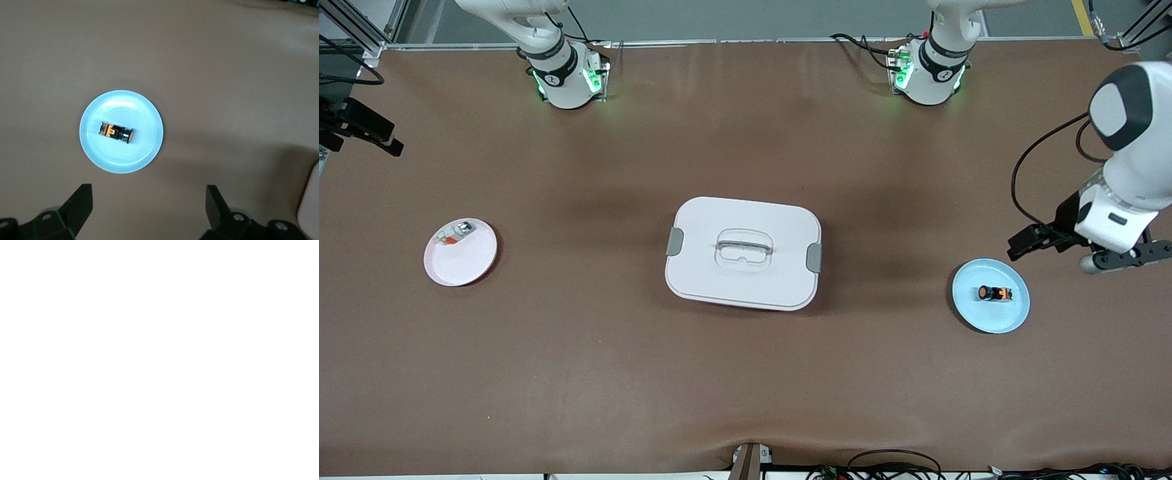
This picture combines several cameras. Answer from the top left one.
In the pointing direction, the distance still to close between the jaws and the blue plate located at <144, 150> is 28 cm.
In this image, the blue plate located at <144, 150> sits on the gripper's left.
